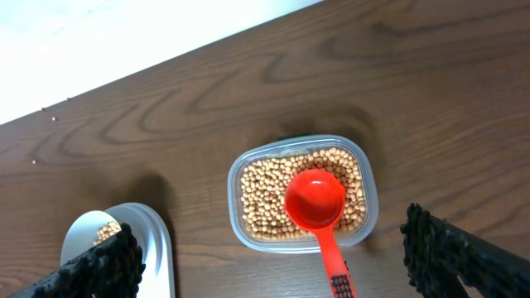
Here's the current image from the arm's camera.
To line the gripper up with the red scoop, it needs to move 58 mm right.
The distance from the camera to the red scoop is 300 mm.
